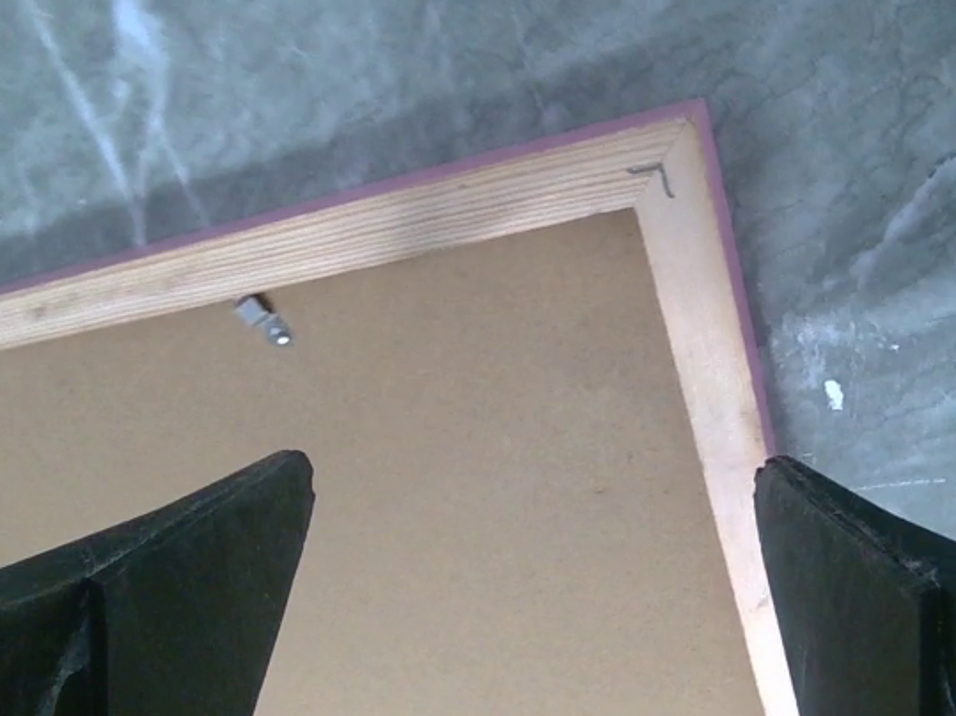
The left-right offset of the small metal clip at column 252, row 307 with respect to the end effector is 8.0 cm to the left.
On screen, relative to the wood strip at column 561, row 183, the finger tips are lower.
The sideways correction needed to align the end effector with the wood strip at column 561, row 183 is 0.5 cm to the right.
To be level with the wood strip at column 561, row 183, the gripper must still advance 5.0 cm.
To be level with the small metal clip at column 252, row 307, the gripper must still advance 6.9 cm.
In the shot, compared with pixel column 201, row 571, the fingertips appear higher.
